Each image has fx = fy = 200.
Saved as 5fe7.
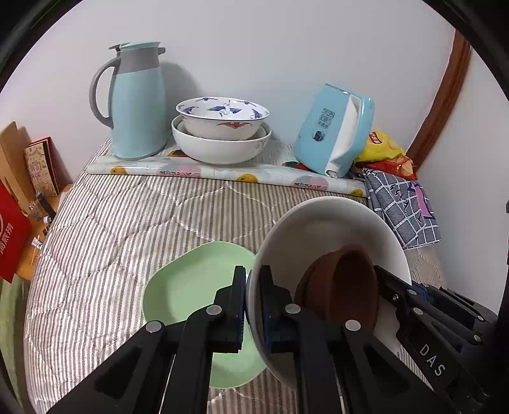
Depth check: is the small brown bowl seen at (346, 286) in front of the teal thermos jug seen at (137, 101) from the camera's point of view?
Yep
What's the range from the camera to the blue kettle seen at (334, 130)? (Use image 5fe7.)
Approximately 13.1 in
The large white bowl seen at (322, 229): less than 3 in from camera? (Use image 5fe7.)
Nope
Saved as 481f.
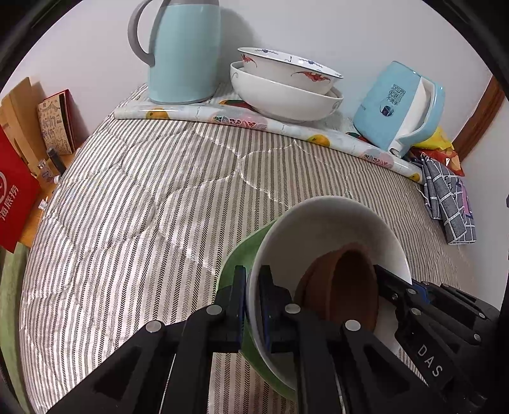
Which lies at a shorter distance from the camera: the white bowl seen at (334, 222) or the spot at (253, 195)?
The white bowl seen at (334, 222)
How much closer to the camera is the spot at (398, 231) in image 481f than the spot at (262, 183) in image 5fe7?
5.1 in
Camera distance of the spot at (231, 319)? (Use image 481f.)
Approximately 2.9 in
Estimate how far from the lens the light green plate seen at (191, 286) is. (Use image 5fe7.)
Approximately 8.1 in
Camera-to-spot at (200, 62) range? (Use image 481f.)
Approximately 8.7 in
